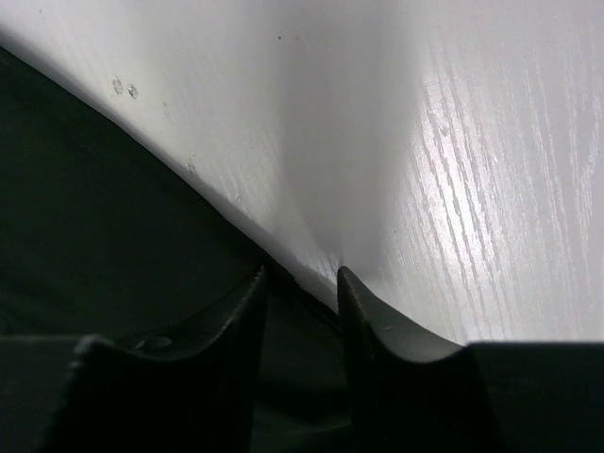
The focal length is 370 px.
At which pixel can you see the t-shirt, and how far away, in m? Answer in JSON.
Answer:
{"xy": [94, 217], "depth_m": 0.155}

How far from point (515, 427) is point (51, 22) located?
16.7 cm

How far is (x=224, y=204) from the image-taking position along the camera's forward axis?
0.14m

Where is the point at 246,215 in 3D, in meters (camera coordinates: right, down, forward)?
(-0.023, -0.005, 0.145)

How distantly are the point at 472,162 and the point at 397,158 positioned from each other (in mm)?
24

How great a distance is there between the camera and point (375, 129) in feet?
0.40

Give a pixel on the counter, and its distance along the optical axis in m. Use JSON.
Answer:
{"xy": [453, 142], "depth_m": 0.120}

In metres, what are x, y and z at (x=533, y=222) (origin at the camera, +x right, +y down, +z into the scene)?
(0.078, -0.002, 0.126)

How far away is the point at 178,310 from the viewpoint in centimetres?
17.2

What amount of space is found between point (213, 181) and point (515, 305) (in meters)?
0.13

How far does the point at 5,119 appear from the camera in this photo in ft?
0.47

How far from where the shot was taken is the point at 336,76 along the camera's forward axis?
0.385 feet

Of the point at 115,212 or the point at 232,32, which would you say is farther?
the point at 115,212

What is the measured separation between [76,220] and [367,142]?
126 millimetres

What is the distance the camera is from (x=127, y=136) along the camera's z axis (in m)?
0.14

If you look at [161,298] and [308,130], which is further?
[161,298]

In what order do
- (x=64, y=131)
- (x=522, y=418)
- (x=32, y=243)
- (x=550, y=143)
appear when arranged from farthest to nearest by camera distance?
(x=32, y=243) → (x=64, y=131) → (x=550, y=143) → (x=522, y=418)

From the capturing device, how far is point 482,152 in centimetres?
11.9

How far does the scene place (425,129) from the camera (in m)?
0.12
